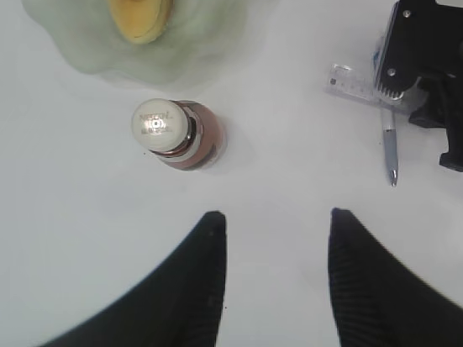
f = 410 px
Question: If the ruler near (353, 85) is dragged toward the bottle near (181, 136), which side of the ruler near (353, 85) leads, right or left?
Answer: left

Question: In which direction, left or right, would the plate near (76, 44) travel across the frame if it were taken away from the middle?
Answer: left

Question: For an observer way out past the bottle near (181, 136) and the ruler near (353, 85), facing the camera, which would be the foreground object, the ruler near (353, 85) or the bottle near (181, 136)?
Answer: the ruler

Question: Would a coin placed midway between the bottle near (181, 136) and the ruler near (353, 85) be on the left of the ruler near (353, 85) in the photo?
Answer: yes

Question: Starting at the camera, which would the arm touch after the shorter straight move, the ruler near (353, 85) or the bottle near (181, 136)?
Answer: the bottle

